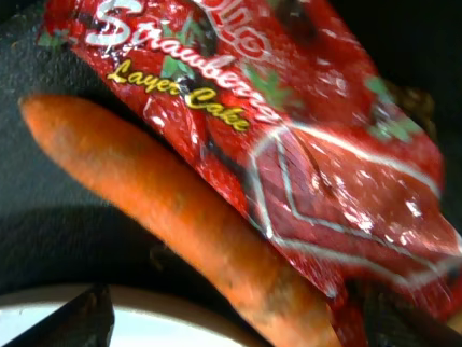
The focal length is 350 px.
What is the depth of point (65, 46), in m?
0.097
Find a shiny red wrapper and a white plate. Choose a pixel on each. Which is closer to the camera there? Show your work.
Shiny red wrapper: pixel (232, 59), depth ≈ 8.4 cm
White plate: pixel (171, 336), depth ≈ 13.7 cm
Depths: 8.4 < 13.7
Answer: shiny red wrapper
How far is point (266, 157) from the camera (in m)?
0.092
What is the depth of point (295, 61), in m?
0.083
